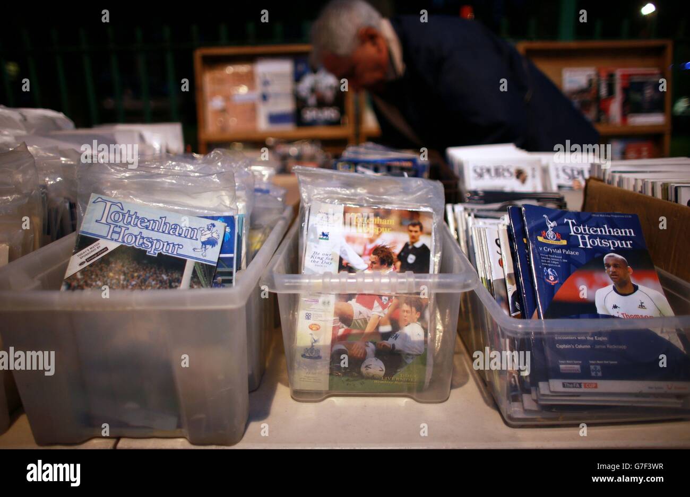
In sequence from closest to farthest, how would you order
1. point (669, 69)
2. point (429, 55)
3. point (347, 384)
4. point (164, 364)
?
point (164, 364) < point (347, 384) < point (429, 55) < point (669, 69)

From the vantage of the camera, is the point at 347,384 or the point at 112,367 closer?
the point at 112,367

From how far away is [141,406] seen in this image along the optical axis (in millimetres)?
682

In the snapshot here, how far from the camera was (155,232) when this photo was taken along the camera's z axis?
0.74m

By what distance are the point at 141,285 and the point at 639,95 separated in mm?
4071

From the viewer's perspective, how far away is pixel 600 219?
857 mm

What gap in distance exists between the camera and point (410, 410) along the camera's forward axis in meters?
0.76

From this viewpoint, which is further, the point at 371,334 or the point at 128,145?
the point at 128,145

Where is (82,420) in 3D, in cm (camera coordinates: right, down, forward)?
(-41, 27, 69)

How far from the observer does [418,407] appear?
0.77m

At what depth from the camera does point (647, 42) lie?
339cm

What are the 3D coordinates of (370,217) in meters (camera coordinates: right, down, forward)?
(0.05, -0.06, 0.87)

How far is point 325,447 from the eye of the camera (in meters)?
0.68

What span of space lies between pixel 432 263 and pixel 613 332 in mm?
319

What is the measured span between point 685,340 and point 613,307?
0.35ft

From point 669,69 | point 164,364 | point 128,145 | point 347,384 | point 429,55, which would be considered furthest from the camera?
point 669,69

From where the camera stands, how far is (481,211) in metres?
1.01

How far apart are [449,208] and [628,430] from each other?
55 cm

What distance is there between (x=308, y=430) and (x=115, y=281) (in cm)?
40

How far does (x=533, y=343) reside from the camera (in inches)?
27.4

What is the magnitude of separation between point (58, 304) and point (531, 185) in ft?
3.79

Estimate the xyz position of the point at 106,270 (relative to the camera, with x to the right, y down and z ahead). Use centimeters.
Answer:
(-39, 4, 71)

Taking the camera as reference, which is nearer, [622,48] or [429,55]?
[429,55]
